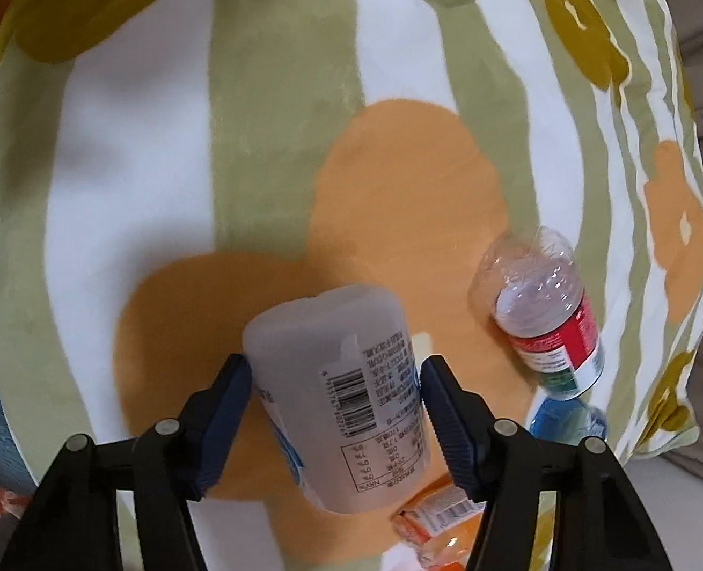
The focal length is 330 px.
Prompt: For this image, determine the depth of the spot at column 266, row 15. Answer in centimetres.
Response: 10.8 cm.

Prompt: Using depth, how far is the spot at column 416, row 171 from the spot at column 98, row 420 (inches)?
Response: 7.3 in.

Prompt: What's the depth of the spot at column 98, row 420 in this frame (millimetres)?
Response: 100 mm.

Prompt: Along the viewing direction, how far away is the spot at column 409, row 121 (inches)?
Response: 5.8 in.

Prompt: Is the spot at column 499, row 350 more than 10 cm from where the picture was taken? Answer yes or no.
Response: Yes.

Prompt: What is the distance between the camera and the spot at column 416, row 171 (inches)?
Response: 6.0 in.

